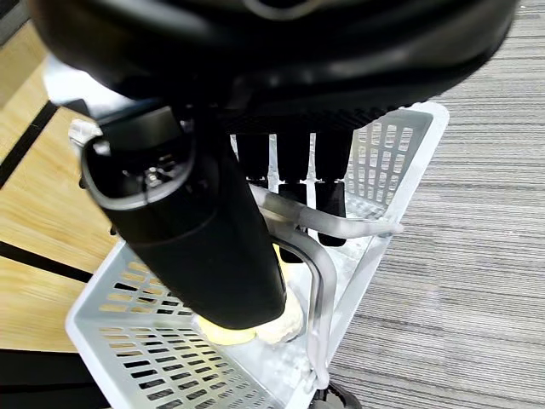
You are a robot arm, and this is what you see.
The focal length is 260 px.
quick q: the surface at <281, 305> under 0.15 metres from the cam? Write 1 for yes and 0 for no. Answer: 1
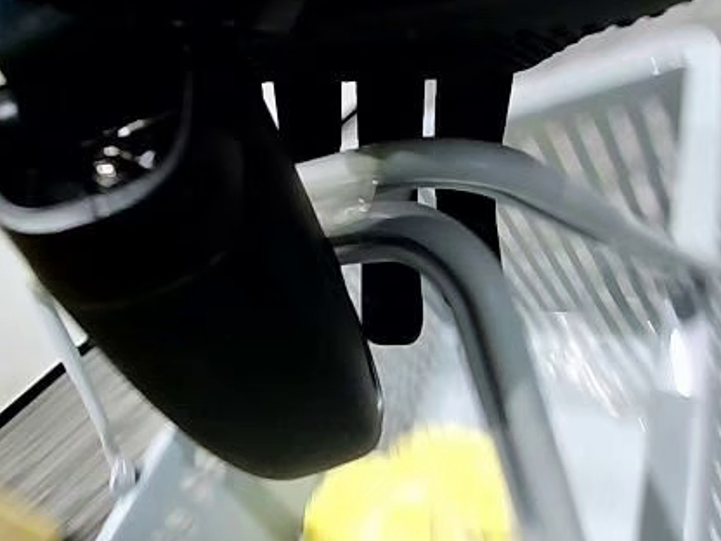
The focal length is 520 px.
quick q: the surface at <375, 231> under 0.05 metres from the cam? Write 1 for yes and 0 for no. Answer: 0
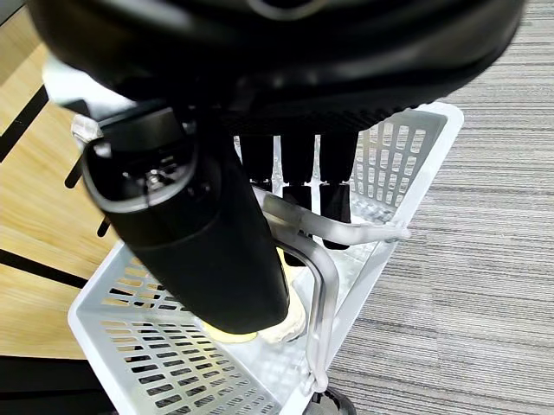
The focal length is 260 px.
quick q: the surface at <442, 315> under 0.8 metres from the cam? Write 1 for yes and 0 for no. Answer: 1
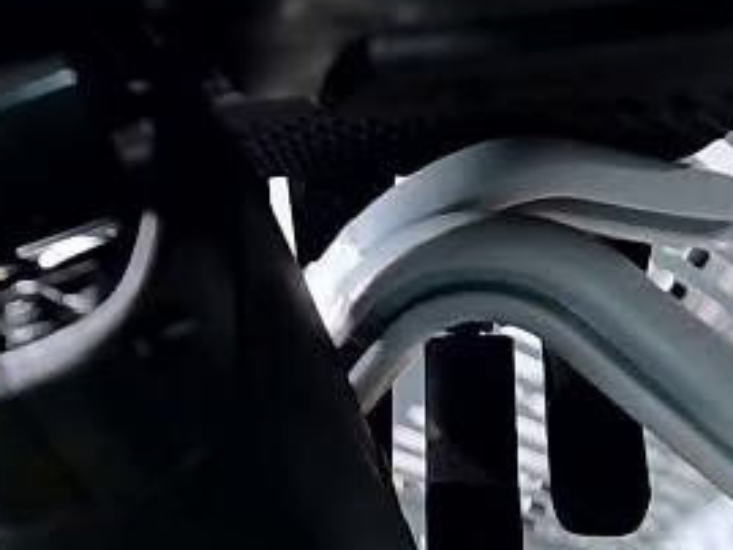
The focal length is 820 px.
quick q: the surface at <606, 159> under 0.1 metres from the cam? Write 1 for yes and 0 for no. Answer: 1
